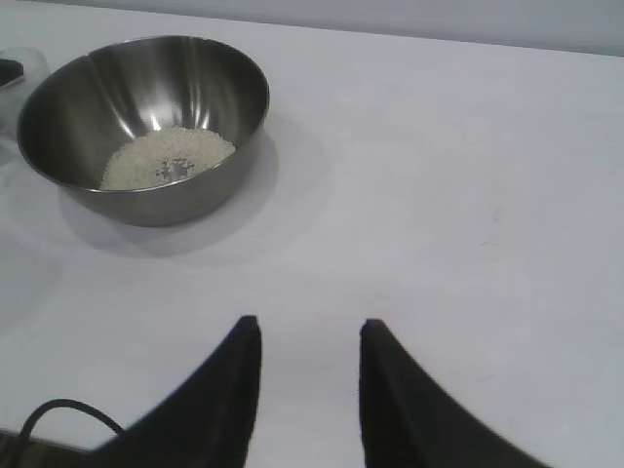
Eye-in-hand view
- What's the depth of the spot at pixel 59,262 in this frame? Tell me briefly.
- I'd say 41.6 cm.
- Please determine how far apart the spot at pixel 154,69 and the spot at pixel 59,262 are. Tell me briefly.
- My estimate is 21.0 cm.
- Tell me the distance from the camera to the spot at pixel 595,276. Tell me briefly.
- The depth is 38.8 cm.
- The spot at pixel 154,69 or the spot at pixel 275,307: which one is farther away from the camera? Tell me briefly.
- The spot at pixel 154,69 is the farther one.
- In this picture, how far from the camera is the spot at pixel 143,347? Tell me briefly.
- The depth is 36.2 cm.
